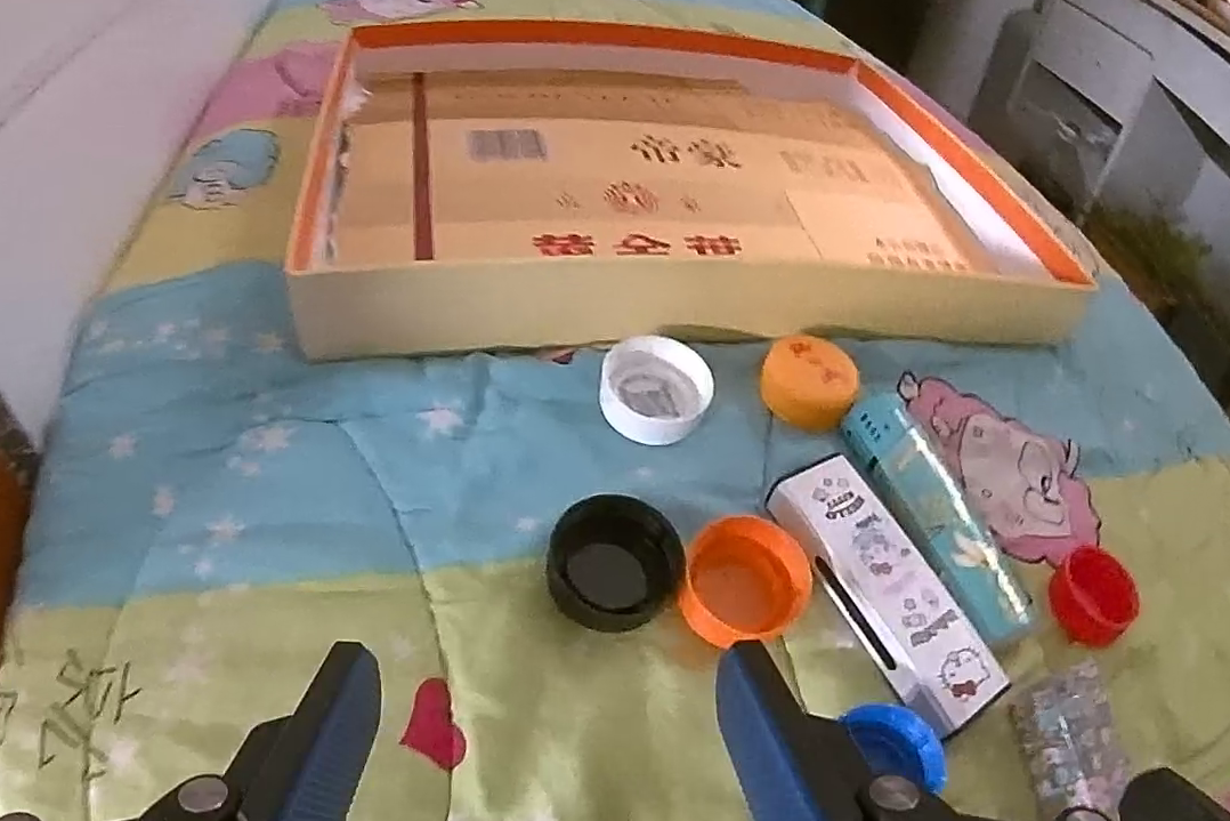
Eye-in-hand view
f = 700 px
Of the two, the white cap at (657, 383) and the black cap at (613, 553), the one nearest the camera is the black cap.
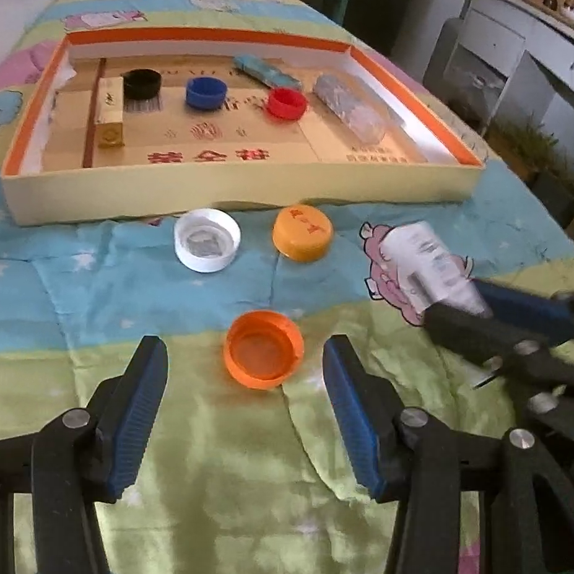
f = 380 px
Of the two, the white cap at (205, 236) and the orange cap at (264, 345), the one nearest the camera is the orange cap.
